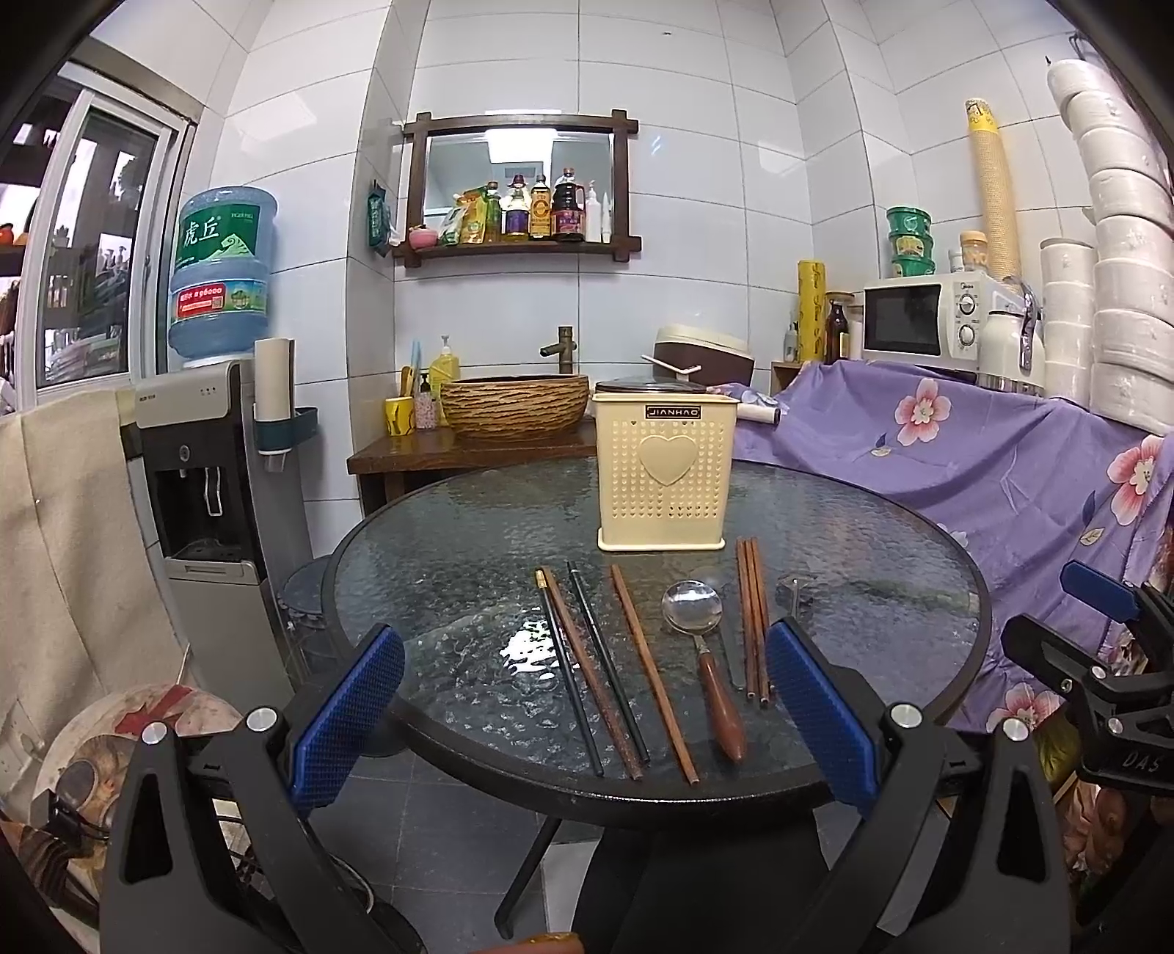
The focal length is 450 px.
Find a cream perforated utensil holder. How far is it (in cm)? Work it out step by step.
Position in the image: (667, 479)
Endpoints: (665, 392), (665, 550)
Span in pixels = 550 - 392 = 158 px
Physical span ≈ 16.1 cm
Depth = focal length × physical span / span in pixels = 450 × 16.1 / 158 = 45.9 cm
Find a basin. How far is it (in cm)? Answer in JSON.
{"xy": [514, 404], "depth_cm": 98.6}
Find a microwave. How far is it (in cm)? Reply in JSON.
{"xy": [931, 320], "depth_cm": 81.2}
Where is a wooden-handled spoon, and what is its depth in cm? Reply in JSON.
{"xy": [693, 610], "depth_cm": 31.7}
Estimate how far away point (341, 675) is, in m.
0.08
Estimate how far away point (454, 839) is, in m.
0.71
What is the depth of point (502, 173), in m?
1.18
